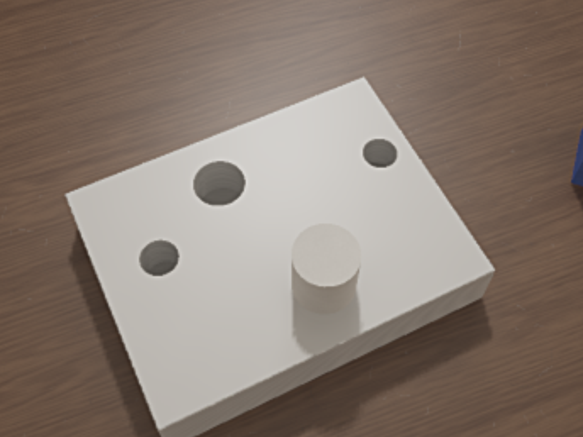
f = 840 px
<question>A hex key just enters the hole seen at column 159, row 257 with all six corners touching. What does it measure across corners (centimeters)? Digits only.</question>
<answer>1.9</answer>
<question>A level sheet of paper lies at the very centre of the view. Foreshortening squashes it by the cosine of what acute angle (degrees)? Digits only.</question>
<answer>29</answer>
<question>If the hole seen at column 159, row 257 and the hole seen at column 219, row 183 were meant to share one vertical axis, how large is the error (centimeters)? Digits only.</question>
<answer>5.0</answer>
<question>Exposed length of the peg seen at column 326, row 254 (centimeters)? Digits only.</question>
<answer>3.1</answer>
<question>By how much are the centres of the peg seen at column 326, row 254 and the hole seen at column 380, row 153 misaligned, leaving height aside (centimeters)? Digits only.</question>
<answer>8.0</answer>
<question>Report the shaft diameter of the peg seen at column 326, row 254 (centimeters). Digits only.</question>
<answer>3.1</answer>
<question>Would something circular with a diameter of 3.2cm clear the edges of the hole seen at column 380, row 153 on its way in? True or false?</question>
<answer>False</answer>
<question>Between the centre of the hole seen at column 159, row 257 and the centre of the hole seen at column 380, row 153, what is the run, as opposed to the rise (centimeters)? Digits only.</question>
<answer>12.5</answer>
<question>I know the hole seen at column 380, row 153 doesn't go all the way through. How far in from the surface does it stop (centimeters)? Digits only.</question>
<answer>2.4</answer>
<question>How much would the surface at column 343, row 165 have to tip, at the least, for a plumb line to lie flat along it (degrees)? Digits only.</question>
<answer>90</answer>
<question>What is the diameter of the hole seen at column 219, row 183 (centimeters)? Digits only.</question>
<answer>2.7</answer>
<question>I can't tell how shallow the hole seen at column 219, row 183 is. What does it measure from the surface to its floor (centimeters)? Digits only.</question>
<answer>2.8</answer>
